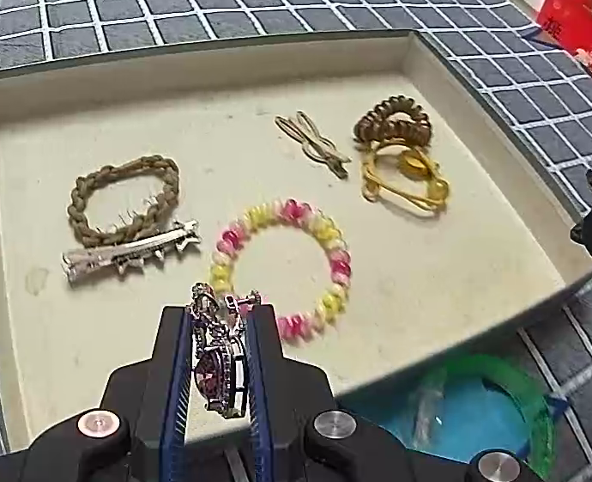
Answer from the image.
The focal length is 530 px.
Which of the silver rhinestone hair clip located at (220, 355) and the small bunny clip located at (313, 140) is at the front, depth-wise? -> The silver rhinestone hair clip is nearer the lens.
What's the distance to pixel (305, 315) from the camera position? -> Pixel (305, 315) sits about 8.9 inches away.
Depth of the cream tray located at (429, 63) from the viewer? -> It's roughly 13.6 inches from the lens.
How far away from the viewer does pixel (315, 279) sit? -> The camera is 9.5 inches from pixel (315, 279).
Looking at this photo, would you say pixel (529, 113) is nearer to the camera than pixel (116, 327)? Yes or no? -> no
